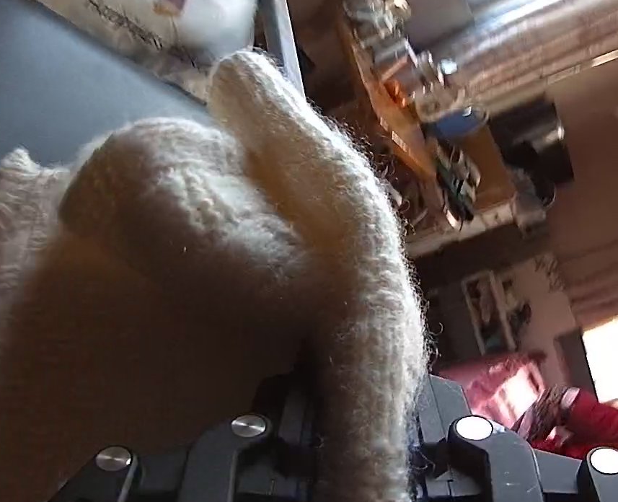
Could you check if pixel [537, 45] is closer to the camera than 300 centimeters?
yep

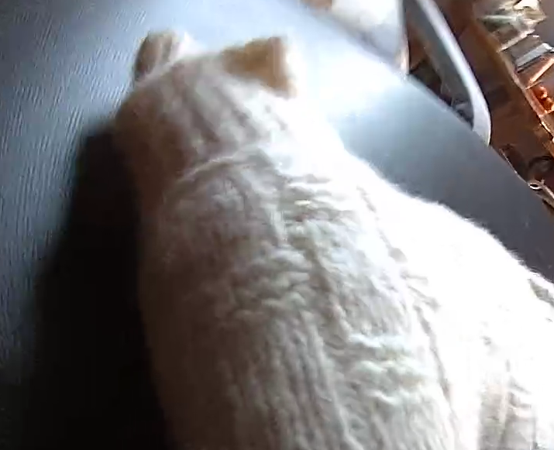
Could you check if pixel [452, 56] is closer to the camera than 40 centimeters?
nope

